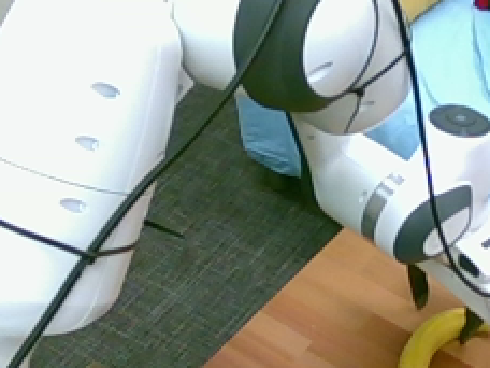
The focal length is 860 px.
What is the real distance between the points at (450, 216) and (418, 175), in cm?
5.5
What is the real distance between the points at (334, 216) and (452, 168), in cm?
14.0
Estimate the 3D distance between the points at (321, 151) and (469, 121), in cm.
16.6
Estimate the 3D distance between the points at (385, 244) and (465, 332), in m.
0.27
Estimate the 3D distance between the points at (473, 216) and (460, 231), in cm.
2.4
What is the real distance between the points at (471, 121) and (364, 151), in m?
0.12
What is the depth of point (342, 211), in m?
0.92
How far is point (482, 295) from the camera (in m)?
1.03
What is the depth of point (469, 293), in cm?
105.1
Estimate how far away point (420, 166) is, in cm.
89.8
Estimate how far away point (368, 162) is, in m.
0.92
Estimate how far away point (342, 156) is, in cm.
90.4
